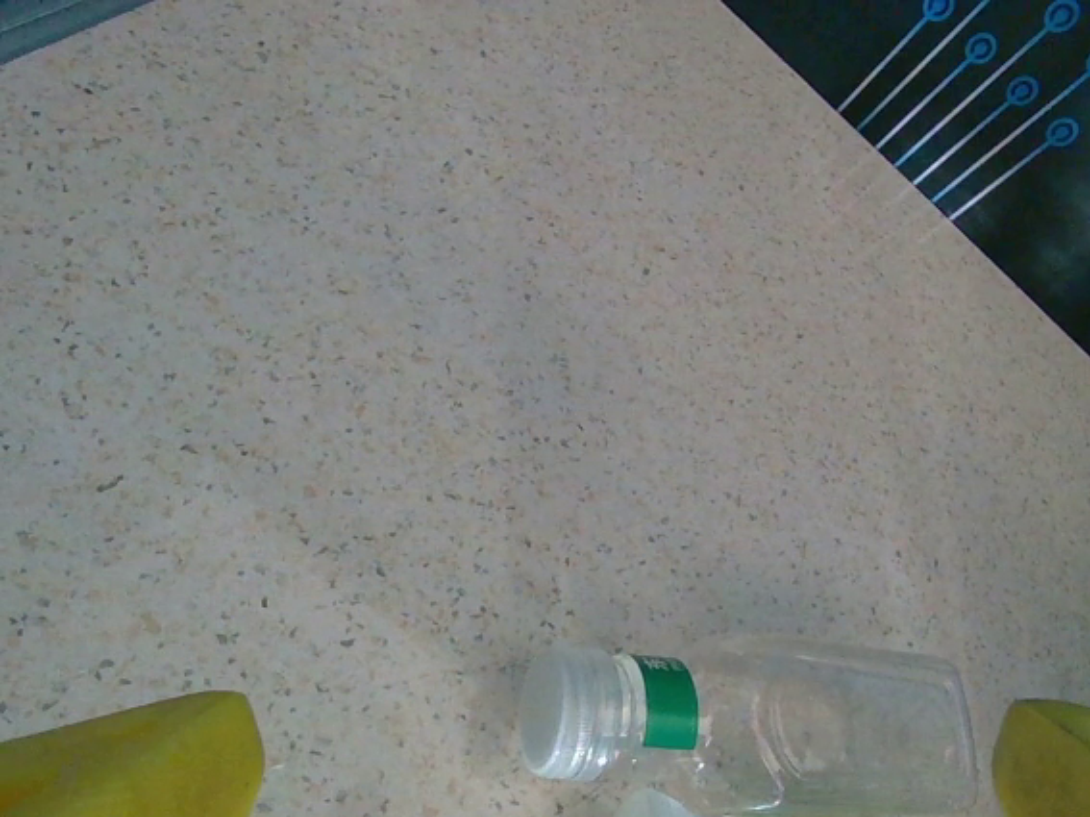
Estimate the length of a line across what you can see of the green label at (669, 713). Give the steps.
Actual size ≈ 2.8 cm
Opposite edges: (662, 658), (674, 747)
Apparent size = √((674 - 662)² + (747 - 658)²) = 90 px
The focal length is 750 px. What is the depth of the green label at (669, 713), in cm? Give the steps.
Distance = focal length × actual size / apparent size = 750 × 2.8 / 90 = 23.3 cm
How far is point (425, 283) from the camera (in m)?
0.306
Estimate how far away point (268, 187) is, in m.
0.288
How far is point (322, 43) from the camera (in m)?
0.326
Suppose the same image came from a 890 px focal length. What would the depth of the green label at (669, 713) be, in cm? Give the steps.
Distance = focal length × actual size / apparent size = 890 × 2.8 / 90 = 27.7 cm
